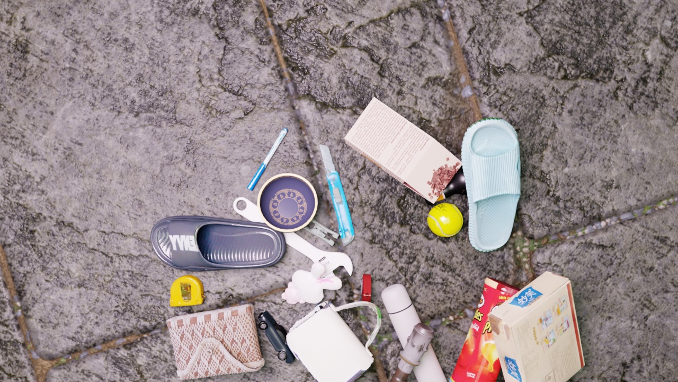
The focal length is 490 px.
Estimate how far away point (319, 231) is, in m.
0.95
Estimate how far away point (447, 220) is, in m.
0.90
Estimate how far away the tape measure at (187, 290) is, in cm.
95.8
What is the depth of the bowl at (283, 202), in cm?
93.6
